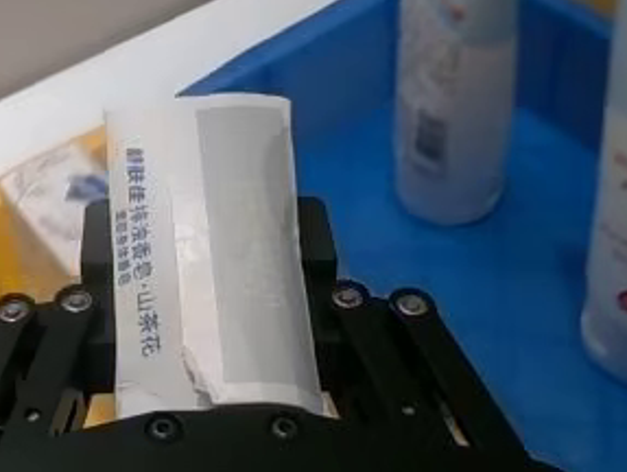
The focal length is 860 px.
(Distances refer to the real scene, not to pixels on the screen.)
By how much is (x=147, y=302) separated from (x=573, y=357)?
0.863 ft

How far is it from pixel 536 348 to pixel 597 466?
5.1 centimetres

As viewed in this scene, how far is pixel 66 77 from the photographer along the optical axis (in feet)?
1.575

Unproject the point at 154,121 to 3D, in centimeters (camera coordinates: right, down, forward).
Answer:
(-2.9, -2.1, 15.4)

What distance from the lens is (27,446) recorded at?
0.114 m

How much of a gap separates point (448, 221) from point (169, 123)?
0.268 metres

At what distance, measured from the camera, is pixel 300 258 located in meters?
0.155

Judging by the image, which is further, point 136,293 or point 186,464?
point 136,293

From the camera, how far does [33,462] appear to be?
4.41 inches

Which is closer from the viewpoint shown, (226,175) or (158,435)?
(158,435)

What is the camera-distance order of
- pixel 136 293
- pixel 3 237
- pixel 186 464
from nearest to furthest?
1. pixel 186 464
2. pixel 136 293
3. pixel 3 237

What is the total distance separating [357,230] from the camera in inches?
16.11

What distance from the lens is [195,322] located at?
14.0 centimetres

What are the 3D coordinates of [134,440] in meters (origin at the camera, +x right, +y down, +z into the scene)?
(-0.024, 0.027, 0.117)

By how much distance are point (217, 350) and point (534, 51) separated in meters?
0.327

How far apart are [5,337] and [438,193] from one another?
0.900 feet

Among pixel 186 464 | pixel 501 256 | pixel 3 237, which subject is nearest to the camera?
pixel 186 464

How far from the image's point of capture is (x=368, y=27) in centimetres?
41.4

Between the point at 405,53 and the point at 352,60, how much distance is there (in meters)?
0.068

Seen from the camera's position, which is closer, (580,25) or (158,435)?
(158,435)

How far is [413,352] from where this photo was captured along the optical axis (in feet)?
0.492

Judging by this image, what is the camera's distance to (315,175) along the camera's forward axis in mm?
431

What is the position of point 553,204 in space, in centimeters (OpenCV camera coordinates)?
(10.8, -1.6, 41.6)
